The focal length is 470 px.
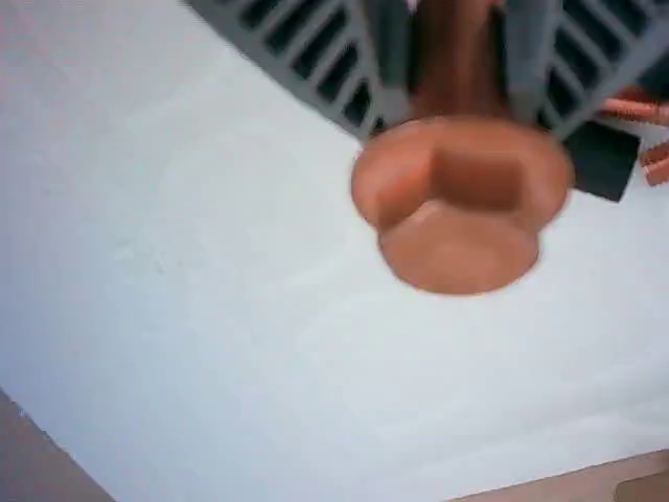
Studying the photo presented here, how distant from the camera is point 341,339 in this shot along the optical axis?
0.850 ft

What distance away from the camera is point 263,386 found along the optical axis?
25.2 cm

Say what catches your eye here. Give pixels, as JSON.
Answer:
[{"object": "orange bolt", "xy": [460, 204]}]

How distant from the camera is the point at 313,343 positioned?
261mm

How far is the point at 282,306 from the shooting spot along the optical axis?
0.257m

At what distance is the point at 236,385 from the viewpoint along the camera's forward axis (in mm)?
250
